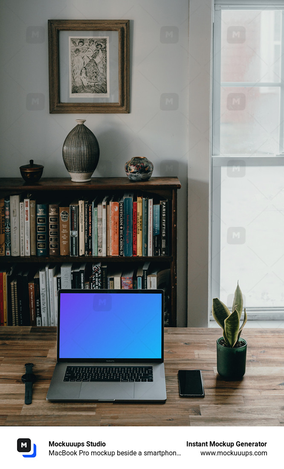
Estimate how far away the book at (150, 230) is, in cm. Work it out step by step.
Endpoints: (150, 198), (150, 256)
True span: about 32.7 cm
Apparent span = 256 - 198 = 58 px
Focal length: about 460 px
Distance = focal length * true span / apparent span = 460 * 32.7 / 58 = 259.3 cm
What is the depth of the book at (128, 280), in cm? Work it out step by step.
Endpoints: (128, 270), (127, 289)
True span: about 11.3 cm
Apparent span = sqrt((128 - 127)^2 + (289 - 270)^2) = 19 px
Distance = focal length * true span / apparent span = 460 * 11.3 / 19 = 273.6 cm
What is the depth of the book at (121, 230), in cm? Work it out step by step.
Endpoints: (121, 197), (121, 256)
True span: about 33.0 cm
Apparent span = 256 - 197 = 59 px
Distance = focal length * true span / apparent span = 460 * 33.0 / 59 = 257.3 cm
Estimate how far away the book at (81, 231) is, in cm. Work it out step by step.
Endpoints: (81, 198), (82, 255)
True span: about 32.1 cm
Apparent span = sqrt((82 - 81)^2 + (255 - 198)^2) = 57 px
Distance = focal length * true span / apparent span = 460 * 32.1 / 57 = 259.1 cm
